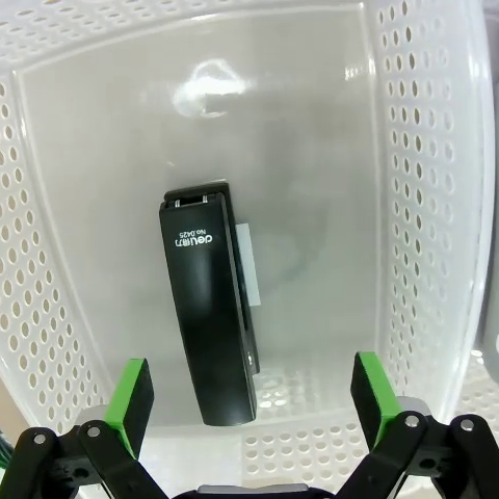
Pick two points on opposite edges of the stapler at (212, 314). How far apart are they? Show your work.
Physical span ≈ 12.2 cm
Edges: (191, 187), (232, 426)
Span in the image = √((232 - 191)² + (426 - 187)²) = 242 px
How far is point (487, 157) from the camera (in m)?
0.11
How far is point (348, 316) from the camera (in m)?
0.22
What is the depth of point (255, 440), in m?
0.24
